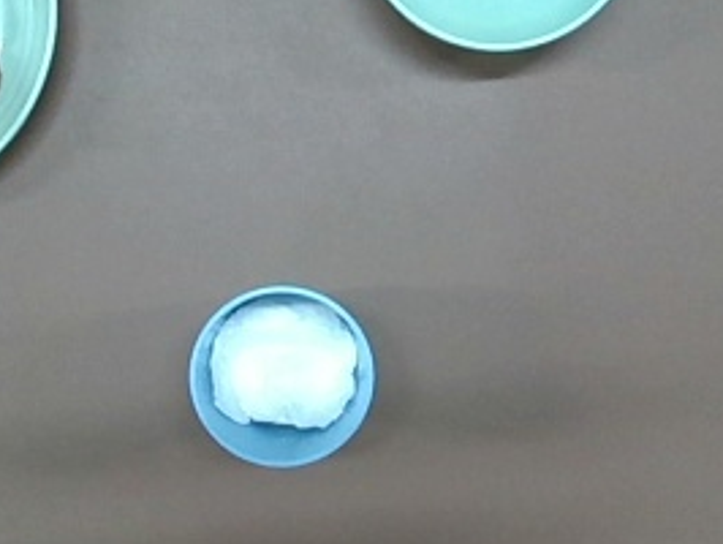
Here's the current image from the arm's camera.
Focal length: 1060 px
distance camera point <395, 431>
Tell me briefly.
The range from the camera to point <395, 431> is 55.7 cm.
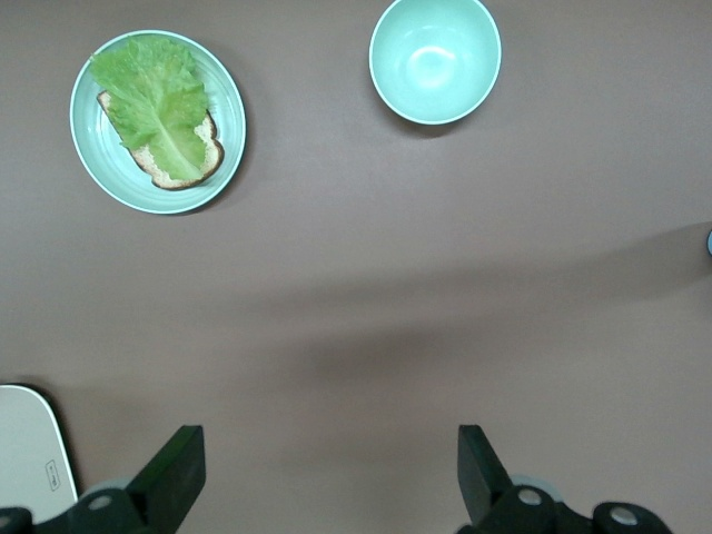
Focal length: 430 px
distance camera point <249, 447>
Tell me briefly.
The range from the camera to point <249, 447> is 57.6 cm.
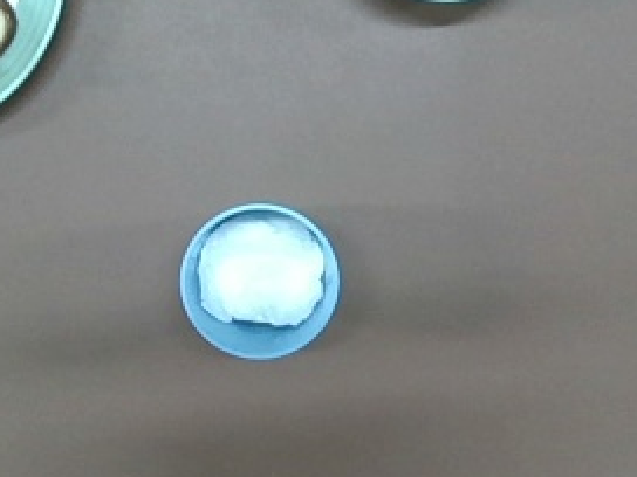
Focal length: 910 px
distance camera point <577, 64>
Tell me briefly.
The range from the camera to point <577, 64> is 54.5 cm.
